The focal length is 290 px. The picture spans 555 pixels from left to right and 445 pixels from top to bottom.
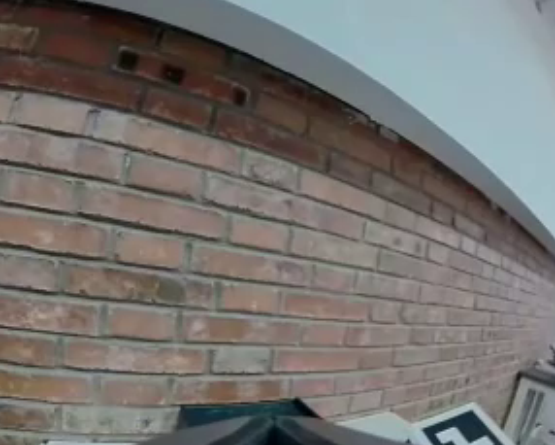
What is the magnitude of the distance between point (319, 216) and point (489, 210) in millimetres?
777

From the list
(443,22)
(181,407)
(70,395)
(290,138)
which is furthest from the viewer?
(443,22)

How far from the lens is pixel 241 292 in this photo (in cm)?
49.8

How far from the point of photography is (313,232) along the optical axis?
0.57 meters

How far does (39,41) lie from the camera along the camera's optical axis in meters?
0.36

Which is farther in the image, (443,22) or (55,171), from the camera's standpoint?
(443,22)

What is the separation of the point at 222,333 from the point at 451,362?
81.0cm

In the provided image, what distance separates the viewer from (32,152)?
0.36 m

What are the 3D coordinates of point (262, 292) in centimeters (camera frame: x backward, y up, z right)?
(-51.7, -12.6, -2.6)

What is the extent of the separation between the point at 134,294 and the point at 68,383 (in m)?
0.18

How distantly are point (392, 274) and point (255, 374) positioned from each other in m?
0.41

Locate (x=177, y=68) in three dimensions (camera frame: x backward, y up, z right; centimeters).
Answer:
(-46.2, 26.1, -16.4)

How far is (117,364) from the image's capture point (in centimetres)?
39.1

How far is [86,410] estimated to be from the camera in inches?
14.08

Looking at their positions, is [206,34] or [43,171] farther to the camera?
[206,34]

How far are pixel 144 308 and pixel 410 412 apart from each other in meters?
0.81

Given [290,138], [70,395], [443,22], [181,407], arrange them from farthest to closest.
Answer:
[443,22], [290,138], [181,407], [70,395]

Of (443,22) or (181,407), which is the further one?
(443,22)

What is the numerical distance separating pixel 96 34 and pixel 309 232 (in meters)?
0.51

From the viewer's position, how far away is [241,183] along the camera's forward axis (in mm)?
507

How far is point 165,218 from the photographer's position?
0.45 metres

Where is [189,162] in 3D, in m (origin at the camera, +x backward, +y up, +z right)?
(-0.467, 0.100, -0.142)

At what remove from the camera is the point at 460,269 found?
838 mm
